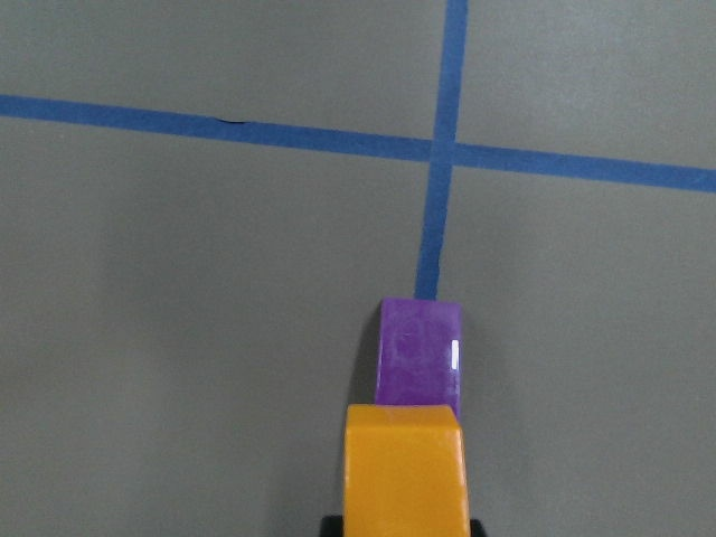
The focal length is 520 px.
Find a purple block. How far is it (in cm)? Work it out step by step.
Pixel: (420, 352)
Opposite edges: (378, 354), (460, 360)
Size in pixels = sqrt((460 - 378)^2 + (360 - 354)^2) = 82 px
True size: about 3.1 cm
Distance from the camera = focal length * true size / size in pixels = 520 * 3.1 / 82 = 19.7 cm
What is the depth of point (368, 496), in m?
0.139
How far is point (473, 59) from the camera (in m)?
0.229
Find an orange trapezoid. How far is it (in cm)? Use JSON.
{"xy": [403, 471], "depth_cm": 14.1}
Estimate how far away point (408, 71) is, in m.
0.230
